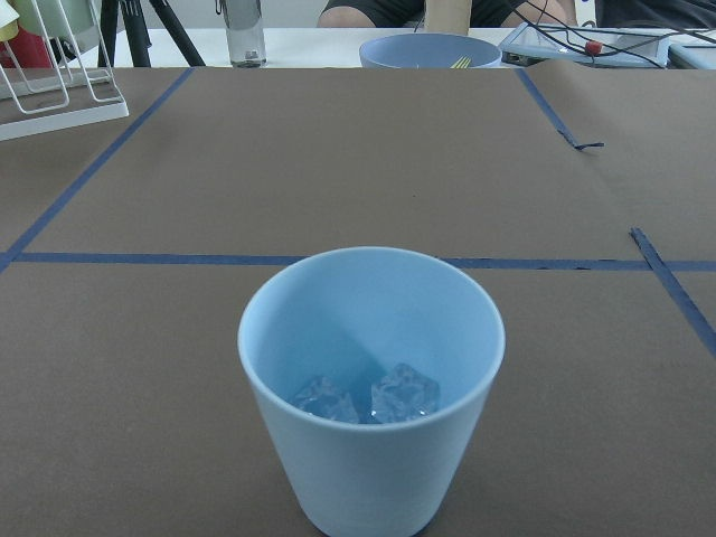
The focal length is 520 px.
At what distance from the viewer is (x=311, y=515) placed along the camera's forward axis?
180 mm

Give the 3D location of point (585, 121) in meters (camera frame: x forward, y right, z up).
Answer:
(0.499, 0.218, 0.144)

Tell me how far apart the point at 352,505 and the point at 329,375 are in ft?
0.183

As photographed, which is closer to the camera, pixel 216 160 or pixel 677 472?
pixel 677 472

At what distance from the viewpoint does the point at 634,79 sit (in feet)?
1.949

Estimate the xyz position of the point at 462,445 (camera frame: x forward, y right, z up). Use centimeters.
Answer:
(15.0, 3.0, -5.0)

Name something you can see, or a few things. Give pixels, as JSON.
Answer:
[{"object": "clear ice cubes", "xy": [405, 395]}]

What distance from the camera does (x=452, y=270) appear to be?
0.561ft

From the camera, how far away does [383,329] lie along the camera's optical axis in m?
0.197

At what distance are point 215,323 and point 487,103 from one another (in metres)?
0.388

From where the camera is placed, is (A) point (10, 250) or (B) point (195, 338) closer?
(B) point (195, 338)

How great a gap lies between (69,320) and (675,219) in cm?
38.8

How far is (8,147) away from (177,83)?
199 mm

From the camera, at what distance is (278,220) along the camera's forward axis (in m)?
0.361

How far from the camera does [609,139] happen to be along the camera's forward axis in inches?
18.35

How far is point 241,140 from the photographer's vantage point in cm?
47.0

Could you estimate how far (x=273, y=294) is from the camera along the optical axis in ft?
0.552

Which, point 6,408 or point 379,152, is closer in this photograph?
point 6,408
